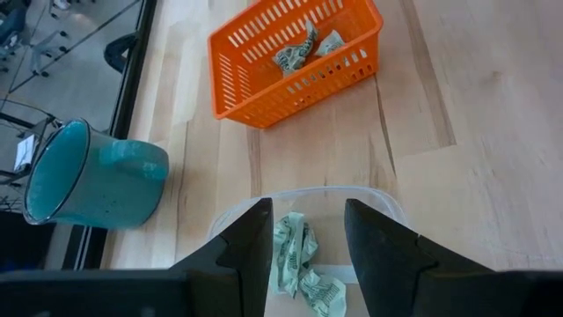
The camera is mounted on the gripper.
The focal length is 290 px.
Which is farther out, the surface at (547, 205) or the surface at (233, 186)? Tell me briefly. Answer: The surface at (233, 186), it's more distant.
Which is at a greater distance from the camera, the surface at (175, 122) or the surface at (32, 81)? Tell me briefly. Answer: The surface at (32, 81) lies farther out.
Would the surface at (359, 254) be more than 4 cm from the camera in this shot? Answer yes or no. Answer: Yes.
